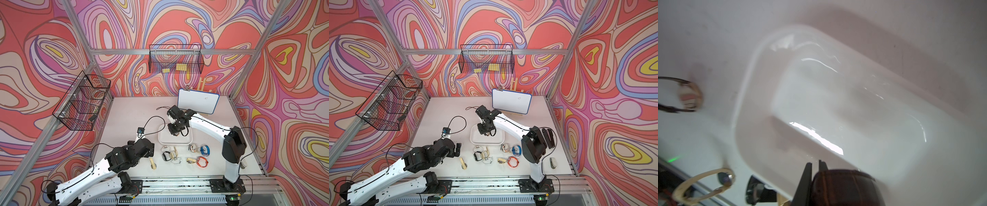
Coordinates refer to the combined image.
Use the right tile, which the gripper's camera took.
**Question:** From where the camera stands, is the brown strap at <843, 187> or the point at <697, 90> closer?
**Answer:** I'd say the brown strap at <843, 187>.

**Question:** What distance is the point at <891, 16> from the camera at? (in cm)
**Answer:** Maybe 14.2 centimetres.

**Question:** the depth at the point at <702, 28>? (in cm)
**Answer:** 18.9 centimetres.

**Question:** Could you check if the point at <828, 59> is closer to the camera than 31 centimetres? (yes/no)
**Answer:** yes

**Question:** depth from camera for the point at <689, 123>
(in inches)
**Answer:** About 9.1 inches.

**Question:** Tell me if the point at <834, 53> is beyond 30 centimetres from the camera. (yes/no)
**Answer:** no

